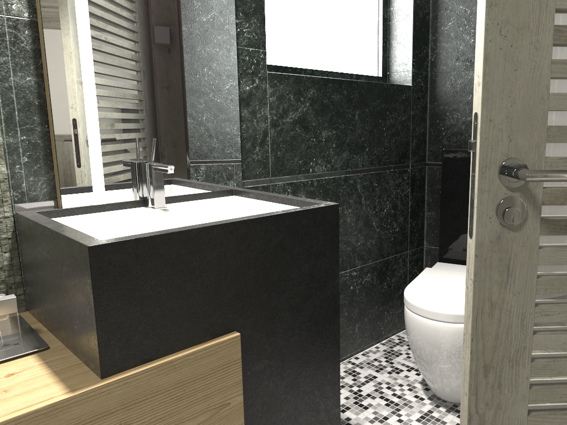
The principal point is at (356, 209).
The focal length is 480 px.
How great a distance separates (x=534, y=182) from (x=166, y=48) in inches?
54.0

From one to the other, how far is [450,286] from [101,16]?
181cm

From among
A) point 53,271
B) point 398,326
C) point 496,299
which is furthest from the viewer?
point 398,326

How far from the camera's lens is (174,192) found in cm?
181

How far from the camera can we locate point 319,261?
5.31ft

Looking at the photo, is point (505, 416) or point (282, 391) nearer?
point (505, 416)

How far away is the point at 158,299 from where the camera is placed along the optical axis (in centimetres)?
121

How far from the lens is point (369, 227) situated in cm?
275

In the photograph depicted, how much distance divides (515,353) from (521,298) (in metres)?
0.13

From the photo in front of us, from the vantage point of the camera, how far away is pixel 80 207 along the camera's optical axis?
5.19ft

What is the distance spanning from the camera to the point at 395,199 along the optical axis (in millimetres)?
2890

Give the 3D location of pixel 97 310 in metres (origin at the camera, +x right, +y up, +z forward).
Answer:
(-0.59, -0.23, 1.11)

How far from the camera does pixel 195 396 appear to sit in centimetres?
130

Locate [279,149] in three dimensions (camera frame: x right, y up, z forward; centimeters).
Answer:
(-35, 27, 221)

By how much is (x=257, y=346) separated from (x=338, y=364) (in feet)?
1.31

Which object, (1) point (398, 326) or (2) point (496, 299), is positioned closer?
(2) point (496, 299)

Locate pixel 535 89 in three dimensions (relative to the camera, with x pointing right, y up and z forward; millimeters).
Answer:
(363, 242, 978)

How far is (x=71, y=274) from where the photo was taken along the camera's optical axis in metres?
1.19

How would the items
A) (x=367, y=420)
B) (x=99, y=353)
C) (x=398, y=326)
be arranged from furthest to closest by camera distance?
(x=398, y=326) → (x=367, y=420) → (x=99, y=353)

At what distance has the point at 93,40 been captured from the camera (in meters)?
1.55

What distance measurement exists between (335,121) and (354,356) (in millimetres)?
1338

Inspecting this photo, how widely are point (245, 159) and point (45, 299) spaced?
3.09ft

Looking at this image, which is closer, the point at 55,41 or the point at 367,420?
the point at 55,41
